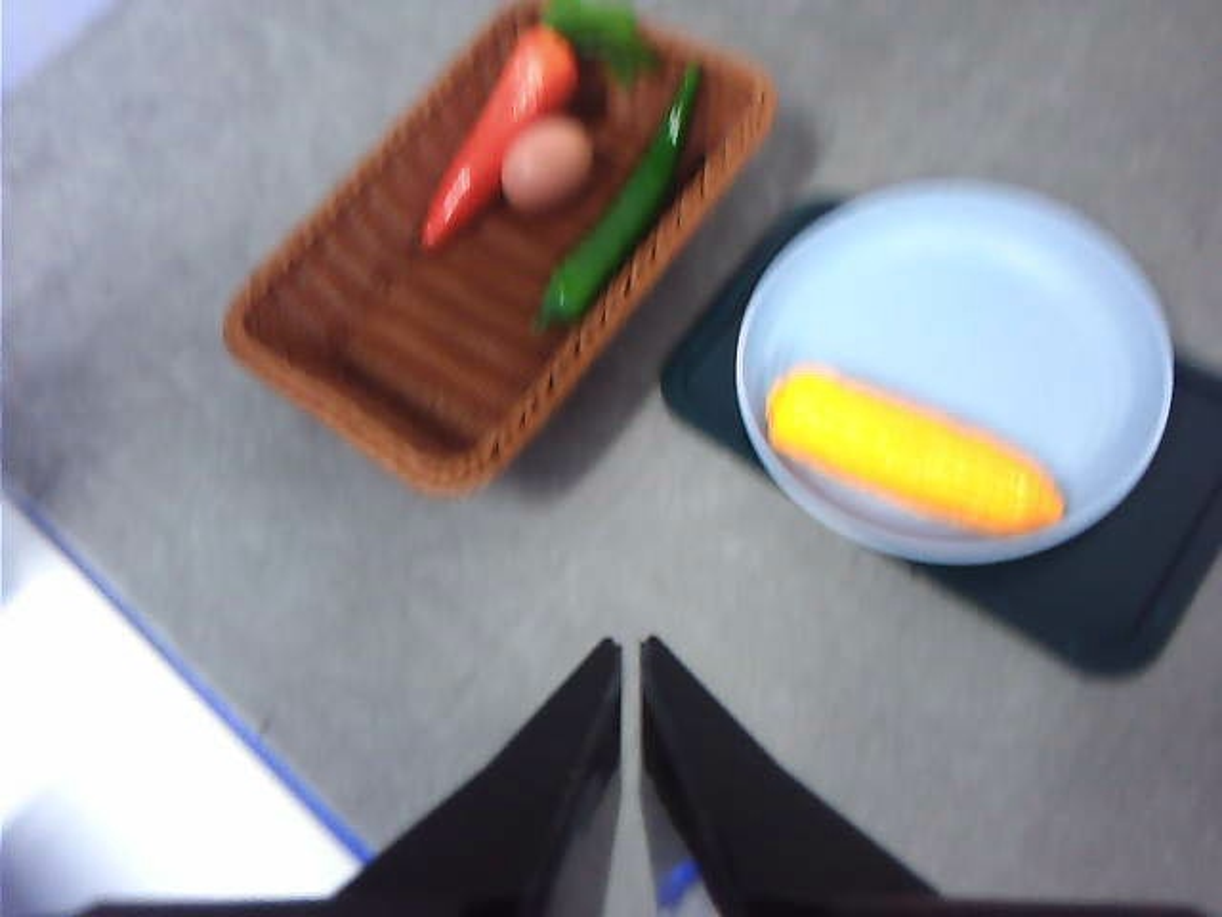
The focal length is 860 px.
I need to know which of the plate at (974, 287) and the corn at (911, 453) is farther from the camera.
plate
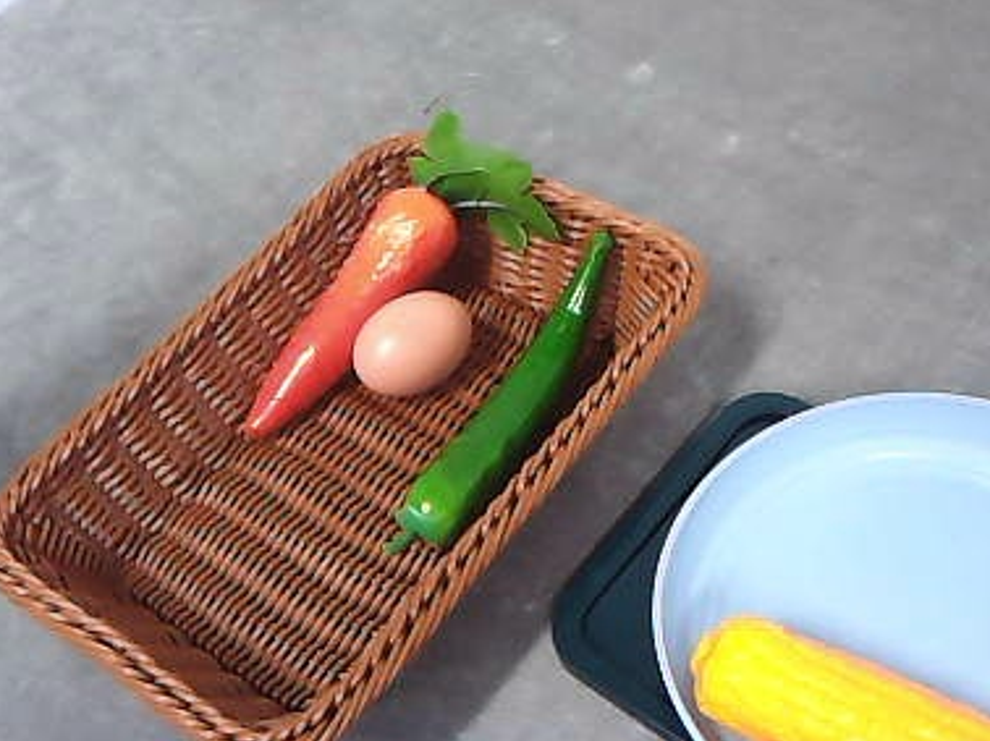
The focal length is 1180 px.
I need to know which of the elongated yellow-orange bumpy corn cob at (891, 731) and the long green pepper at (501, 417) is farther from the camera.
long green pepper
